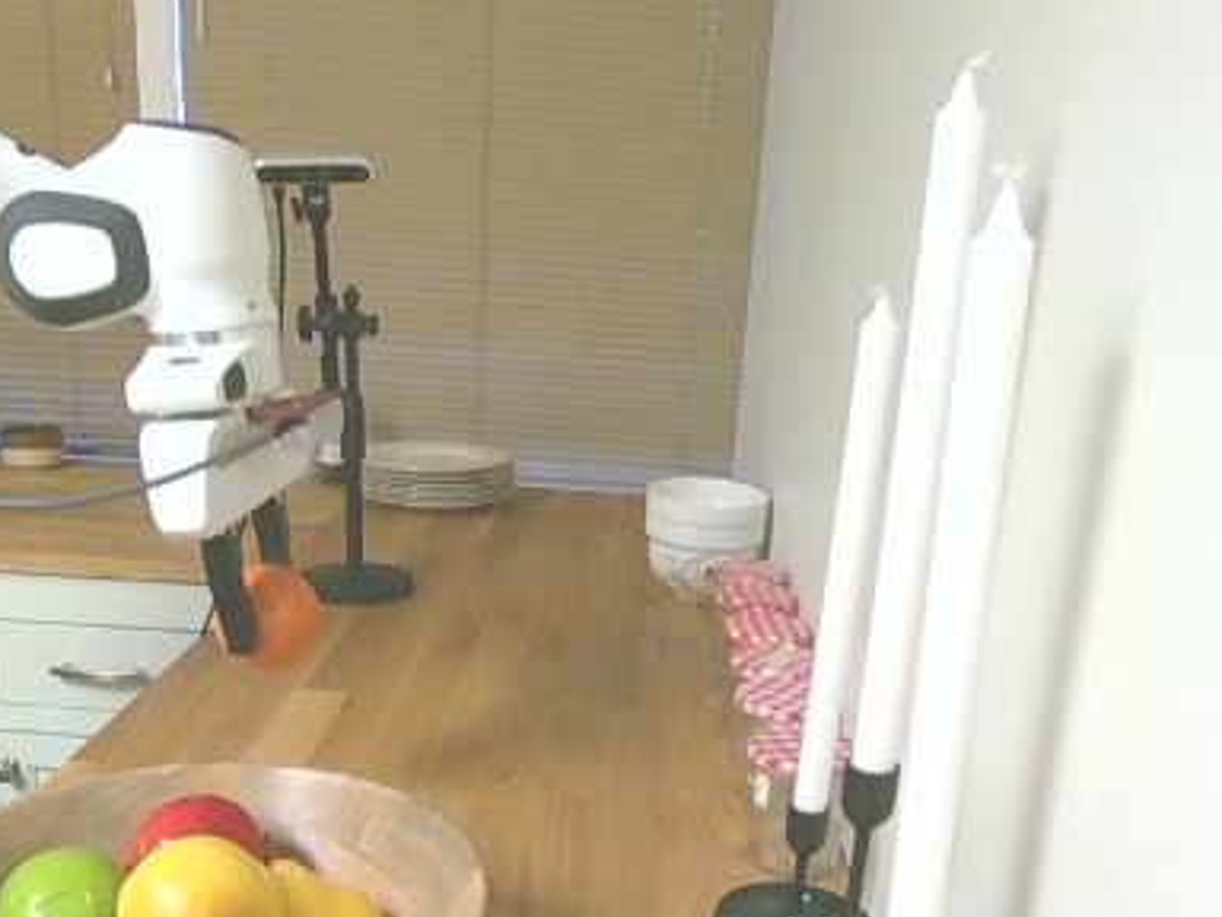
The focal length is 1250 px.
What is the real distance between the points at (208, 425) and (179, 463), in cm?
3.0
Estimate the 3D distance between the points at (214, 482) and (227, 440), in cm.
4.0
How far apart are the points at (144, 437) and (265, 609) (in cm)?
19.7
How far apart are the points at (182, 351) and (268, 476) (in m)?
0.113
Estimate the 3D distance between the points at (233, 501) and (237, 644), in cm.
10.8
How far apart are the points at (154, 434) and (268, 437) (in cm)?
12.1
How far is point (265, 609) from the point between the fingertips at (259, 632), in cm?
3.3
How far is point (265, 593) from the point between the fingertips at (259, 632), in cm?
3.7
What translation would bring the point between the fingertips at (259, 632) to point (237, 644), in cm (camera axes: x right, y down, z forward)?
-0.7, 0.9, -3.6
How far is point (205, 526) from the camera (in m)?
0.792
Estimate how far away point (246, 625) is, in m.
0.870
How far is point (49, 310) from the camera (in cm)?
80.1
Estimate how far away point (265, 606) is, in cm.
94.3
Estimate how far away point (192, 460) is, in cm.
77.6
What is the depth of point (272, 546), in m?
0.926
